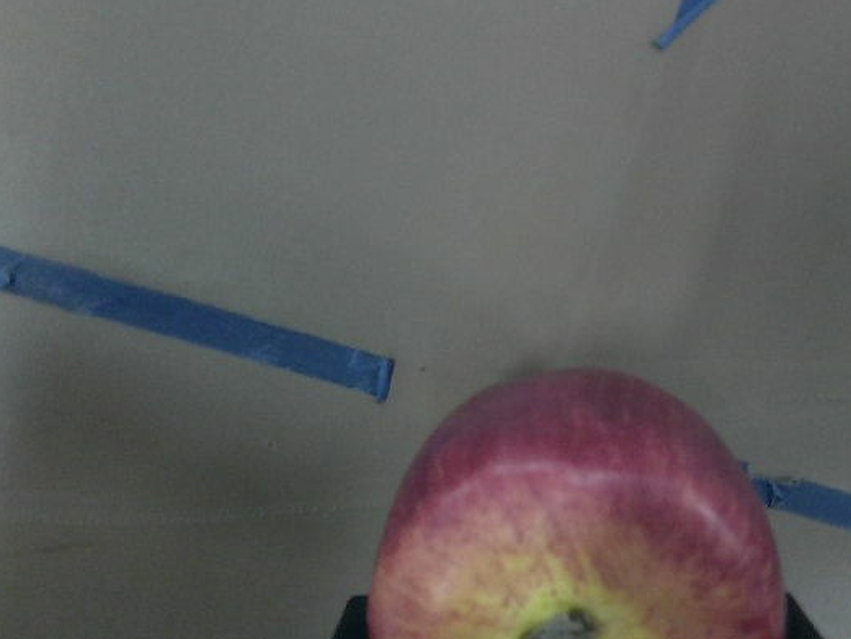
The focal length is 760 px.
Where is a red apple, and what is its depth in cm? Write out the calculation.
Pixel: (577, 582)
Opposite edges: (378, 555), (776, 555)
Apparent size = 776 − 378 = 398 px
True size ≈ 6.8 cm
Depth = focal length × true size ÷ apparent size = 760 × 6.8 ÷ 398 = 13.0 cm
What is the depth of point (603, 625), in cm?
12.3
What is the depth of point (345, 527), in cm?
19.3
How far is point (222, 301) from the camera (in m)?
0.183
